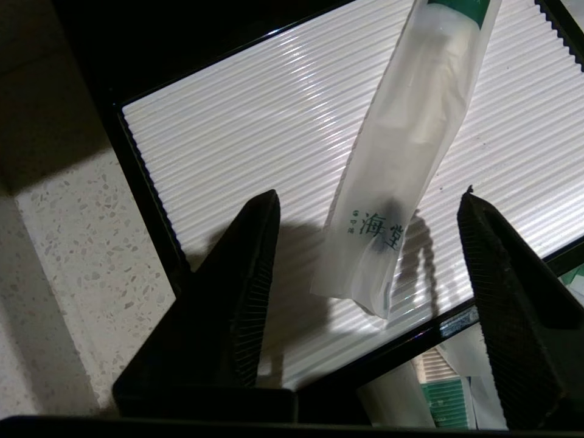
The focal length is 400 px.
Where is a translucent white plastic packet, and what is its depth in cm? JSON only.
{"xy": [417, 113], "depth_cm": 18.2}
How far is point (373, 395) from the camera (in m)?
0.201
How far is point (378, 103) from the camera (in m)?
0.185
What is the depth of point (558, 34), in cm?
19.8
